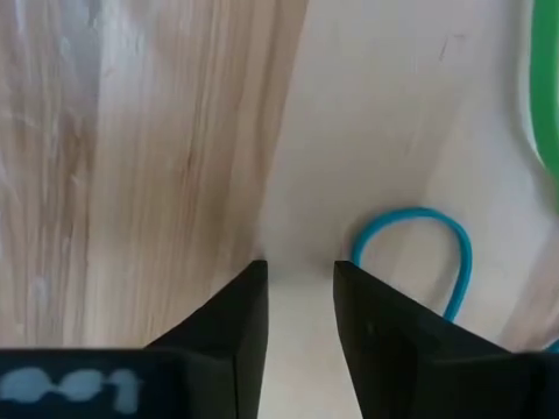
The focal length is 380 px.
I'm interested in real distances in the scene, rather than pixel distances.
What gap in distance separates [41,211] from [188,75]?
52 millimetres

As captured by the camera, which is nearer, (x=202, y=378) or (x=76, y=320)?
(x=202, y=378)

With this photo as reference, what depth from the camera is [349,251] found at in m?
0.111

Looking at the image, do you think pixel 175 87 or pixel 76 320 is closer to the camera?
pixel 175 87

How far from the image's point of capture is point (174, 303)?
0.110 metres

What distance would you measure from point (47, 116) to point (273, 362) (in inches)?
3.81

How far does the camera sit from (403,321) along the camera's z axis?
70 mm

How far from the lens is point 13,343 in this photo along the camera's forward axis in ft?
0.357

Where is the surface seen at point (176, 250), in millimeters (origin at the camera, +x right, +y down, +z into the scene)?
(-29, 12, 104)

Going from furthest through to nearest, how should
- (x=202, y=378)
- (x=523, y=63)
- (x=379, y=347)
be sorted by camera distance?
(x=523, y=63) > (x=379, y=347) > (x=202, y=378)

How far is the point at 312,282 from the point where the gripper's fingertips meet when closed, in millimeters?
5

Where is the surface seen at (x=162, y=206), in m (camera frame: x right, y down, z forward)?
(-0.031, -0.001, 0.099)

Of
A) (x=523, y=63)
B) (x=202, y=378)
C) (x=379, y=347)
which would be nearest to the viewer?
(x=202, y=378)

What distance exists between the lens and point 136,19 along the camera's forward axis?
0.269 ft

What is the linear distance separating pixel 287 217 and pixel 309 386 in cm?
6.5

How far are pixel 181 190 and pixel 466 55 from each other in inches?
3.12

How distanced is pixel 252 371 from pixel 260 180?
0.048 m

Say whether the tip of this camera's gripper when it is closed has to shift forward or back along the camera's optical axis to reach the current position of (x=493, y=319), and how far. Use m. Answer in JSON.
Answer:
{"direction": "forward", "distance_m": 0.019}

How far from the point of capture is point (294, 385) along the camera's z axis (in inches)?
5.07

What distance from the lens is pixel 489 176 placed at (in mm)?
107

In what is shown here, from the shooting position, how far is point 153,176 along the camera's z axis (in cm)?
9.5

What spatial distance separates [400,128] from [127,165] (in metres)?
0.070

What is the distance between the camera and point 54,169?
9.2 cm

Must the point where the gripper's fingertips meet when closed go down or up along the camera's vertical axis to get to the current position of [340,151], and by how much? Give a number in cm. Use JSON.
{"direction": "up", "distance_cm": 3.5}

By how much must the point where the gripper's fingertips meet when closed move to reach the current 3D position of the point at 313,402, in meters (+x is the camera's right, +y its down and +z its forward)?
(0.005, 0.048, 0.023)

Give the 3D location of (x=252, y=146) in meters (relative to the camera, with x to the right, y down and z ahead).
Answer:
(-0.007, -0.016, 0.096)
